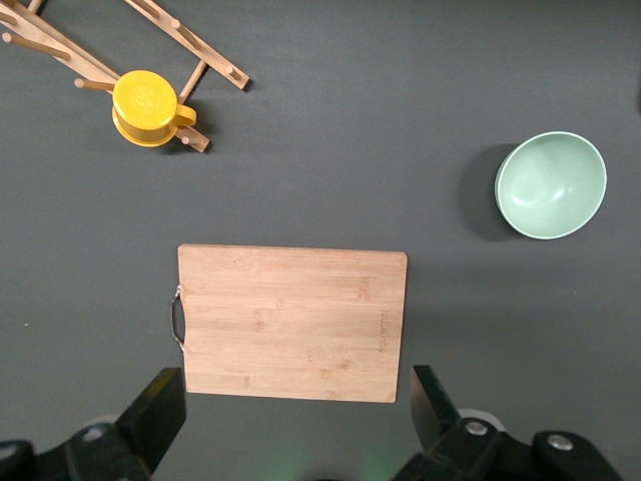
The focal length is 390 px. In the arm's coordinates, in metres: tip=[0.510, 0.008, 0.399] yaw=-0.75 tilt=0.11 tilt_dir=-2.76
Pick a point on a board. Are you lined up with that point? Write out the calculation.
Board: at (289, 320)
Going straight down, the gripper lands at: (329, 235)
Offset right in the image: about -0.061 m
Offset up in the image: about -0.125 m
Image right, in the arm's axes = (cos(yaw), sin(yaw)) = (cos(-0.75), sin(-0.75)) = (0.732, -0.682)
Image up, in the arm's axes = (-sin(yaw), cos(yaw)) = (0.682, 0.732)
Move = offset right * image right + offset up * image up = -0.061 * (0.732, -0.682) + (-0.125) * (0.682, 0.732) = (-0.130, -0.050) m
New position = tip + move = (0.510, 0.008) + (-0.130, -0.050) = (0.380, -0.042) m
Length of the move = sqrt((-0.130)^2 + (-0.050)^2) = 0.139 m
Lined up (within 0.02 m)? 0.139 >= 0.02, so no
